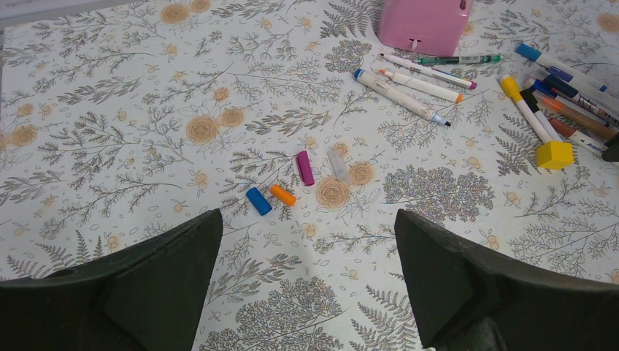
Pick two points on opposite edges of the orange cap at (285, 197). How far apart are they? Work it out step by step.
Physical size ~ 3.3 cm
Opposite edges: (271, 186), (294, 203)
Size in the image = sqrt((294 - 271)**2 + (203 - 186)**2) = 29 px
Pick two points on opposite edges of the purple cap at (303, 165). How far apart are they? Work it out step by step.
Physical size ~ 4.1 cm
Opposite edges: (300, 152), (309, 185)
Size in the image = sqrt((309 - 300)**2 + (185 - 152)**2) = 34 px
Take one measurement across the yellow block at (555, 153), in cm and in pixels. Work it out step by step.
Physical size ~ 3.3 cm
Opposite edges: (555, 141), (555, 169)
Size in the image = 169 - 141 = 28 px
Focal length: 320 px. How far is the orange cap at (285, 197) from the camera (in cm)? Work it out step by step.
Depth = focal length * physical size / size in the image = 320 * 3.3 / 29 = 36.4 cm
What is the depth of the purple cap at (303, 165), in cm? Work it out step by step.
Depth = focal length * physical size / size in the image = 320 * 4.1 / 34 = 38.6 cm
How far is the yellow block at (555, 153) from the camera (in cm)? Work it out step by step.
Depth = focal length * physical size / size in the image = 320 * 3.3 / 28 = 37.7 cm
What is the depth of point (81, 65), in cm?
42.7
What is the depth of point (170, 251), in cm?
9.8
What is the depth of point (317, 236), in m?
0.351
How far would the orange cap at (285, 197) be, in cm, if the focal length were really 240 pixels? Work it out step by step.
Depth = focal length * physical size / size in the image = 240 * 3.3 / 29 = 27.3 cm
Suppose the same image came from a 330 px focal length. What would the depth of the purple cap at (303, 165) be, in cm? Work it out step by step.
Depth = focal length * physical size / size in the image = 330 * 4.1 / 34 = 39.8 cm
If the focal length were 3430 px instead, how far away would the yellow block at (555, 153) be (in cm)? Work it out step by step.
Depth = focal length * physical size / size in the image = 3430 * 3.3 / 28 = 404.2 cm
